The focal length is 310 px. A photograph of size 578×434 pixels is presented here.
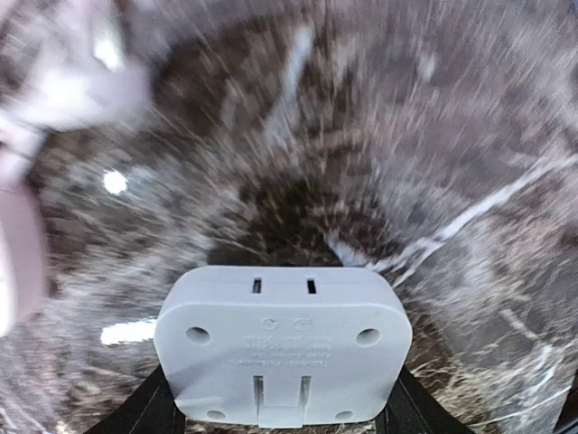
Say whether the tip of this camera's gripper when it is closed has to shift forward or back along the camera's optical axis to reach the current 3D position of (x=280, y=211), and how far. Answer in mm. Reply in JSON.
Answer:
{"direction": "forward", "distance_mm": 19}

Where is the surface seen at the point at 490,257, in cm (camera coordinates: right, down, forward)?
(9.2, 1.7, 11.3)

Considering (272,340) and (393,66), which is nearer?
(272,340)

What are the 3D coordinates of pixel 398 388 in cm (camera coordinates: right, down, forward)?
(3.3, 4.7, 7.3)

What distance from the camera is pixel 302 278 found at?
0.078 m

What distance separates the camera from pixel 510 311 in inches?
4.67

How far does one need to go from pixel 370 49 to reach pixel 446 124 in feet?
0.130

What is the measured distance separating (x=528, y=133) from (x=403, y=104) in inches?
2.43

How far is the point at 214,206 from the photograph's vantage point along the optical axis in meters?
0.113

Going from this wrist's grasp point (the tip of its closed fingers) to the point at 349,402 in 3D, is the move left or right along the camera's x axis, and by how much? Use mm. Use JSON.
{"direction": "right", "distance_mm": 20}

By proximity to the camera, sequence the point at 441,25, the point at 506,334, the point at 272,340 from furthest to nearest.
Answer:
the point at 506,334, the point at 441,25, the point at 272,340

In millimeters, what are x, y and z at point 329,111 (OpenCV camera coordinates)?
(17, -37, 103)

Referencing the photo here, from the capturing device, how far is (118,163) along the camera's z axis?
0.111 meters

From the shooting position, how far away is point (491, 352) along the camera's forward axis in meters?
0.124

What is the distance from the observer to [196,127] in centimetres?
10.6

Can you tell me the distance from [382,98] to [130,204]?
0.342 feet

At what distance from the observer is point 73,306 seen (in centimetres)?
12.9

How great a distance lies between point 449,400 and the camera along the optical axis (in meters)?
0.133

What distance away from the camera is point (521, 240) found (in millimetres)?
110

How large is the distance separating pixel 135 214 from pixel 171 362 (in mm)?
64

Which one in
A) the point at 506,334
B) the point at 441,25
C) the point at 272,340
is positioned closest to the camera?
the point at 272,340

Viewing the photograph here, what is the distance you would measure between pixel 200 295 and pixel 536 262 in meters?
0.147

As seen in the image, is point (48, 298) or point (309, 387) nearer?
point (309, 387)

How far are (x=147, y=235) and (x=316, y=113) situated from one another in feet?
0.263

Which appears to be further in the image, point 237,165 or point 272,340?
point 237,165

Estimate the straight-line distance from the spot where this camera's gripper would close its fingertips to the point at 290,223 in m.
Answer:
0.054

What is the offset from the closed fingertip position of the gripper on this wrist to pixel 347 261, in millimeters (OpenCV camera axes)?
(25, -35, 22)
